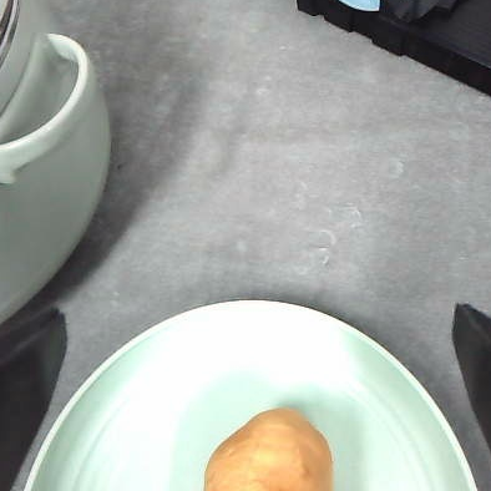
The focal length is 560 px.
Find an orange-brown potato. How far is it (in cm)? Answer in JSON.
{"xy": [278, 452], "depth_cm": 22.5}
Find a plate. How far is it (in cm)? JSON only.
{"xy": [142, 428], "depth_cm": 28.3}
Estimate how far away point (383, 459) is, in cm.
26.2
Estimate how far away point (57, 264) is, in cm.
31.4
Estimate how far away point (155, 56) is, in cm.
42.9
